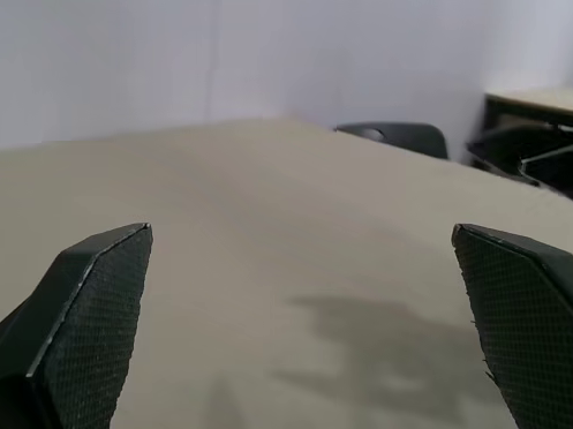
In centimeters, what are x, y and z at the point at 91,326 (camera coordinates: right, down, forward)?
(-3.0, 1.8, 7.0)

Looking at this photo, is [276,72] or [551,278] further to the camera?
[276,72]

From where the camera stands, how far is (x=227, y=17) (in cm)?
72.3

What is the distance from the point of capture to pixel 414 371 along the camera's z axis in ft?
0.847

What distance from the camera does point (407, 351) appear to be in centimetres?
27.3

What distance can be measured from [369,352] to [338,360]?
2.1 centimetres

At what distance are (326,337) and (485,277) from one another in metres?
0.195

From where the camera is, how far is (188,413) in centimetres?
21.1

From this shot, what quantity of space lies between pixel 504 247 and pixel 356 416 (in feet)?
0.551

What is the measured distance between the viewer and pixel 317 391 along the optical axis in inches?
9.32

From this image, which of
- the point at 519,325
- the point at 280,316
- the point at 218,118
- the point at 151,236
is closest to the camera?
the point at 519,325

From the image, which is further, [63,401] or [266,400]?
[266,400]

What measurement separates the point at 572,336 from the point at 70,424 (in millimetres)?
72

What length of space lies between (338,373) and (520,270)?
0.187m

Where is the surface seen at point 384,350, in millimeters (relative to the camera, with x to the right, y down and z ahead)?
(57, 79, 272)

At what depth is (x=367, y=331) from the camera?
0.286 meters

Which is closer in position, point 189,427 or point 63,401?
point 63,401

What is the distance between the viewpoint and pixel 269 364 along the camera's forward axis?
9.77 inches

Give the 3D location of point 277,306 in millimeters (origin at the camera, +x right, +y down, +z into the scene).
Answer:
(-6, 59, 298)

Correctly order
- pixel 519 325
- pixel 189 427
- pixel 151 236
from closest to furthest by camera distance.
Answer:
pixel 519 325, pixel 151 236, pixel 189 427

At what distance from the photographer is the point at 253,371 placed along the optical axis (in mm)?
242

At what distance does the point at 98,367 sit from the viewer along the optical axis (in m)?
0.072
